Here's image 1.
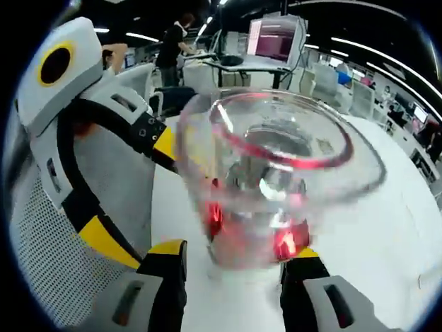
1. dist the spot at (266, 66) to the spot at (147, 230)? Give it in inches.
22.2 inches
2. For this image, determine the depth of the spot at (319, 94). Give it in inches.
73.5 inches
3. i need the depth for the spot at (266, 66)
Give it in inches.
16.6 inches
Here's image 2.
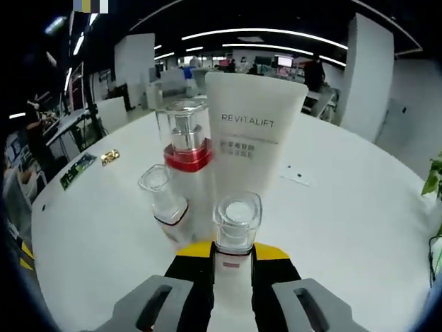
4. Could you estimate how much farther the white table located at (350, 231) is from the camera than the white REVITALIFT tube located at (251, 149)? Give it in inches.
3.0 inches
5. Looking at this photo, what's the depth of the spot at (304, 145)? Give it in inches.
15.9 inches
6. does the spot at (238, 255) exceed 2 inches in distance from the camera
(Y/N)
Y
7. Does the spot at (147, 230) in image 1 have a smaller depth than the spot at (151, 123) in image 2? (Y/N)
Y
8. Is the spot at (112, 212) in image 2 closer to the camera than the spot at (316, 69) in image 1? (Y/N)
Y
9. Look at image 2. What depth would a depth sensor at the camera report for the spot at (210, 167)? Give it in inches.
4.8 inches
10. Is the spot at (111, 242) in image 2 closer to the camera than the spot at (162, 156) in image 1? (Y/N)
N
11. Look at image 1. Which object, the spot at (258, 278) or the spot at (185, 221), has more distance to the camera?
the spot at (185, 221)
